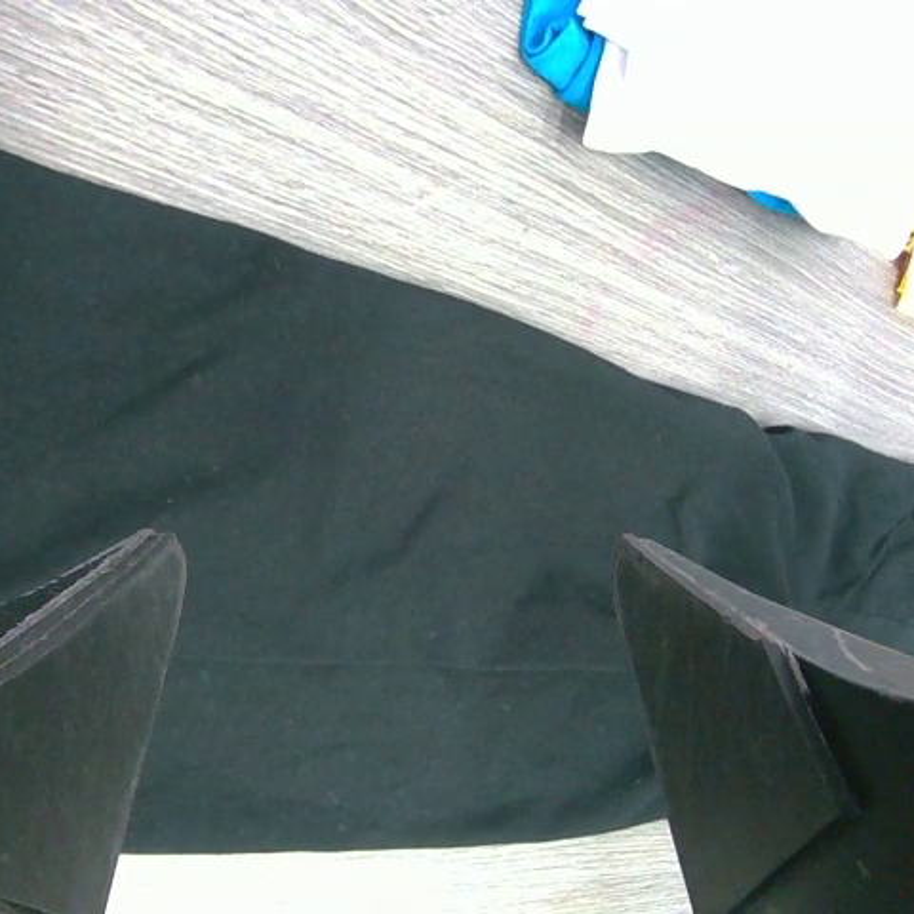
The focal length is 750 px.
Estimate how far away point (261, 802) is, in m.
0.268
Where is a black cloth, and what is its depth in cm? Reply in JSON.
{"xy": [58, 362], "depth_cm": 21.8}
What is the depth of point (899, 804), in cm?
6.5
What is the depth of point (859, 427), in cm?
43.1
